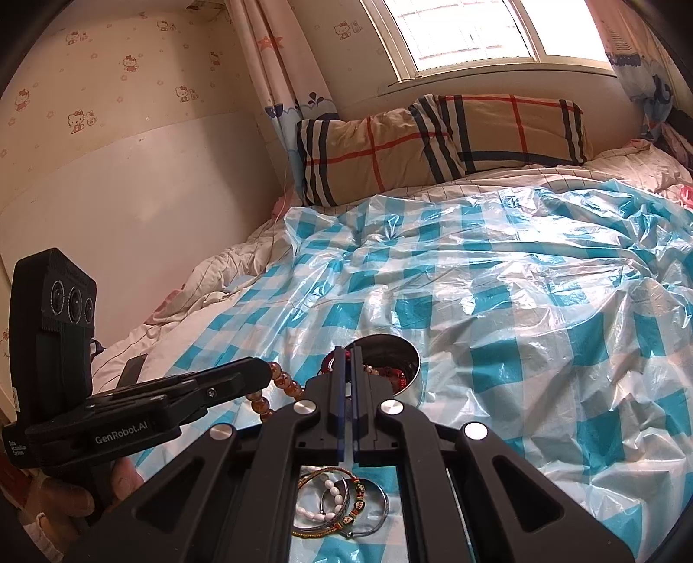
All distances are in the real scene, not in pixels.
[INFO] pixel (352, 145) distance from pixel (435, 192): 37.5 cm
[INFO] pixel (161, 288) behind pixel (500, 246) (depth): 34.3 cm
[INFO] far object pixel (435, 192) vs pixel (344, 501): pixel (435, 192)
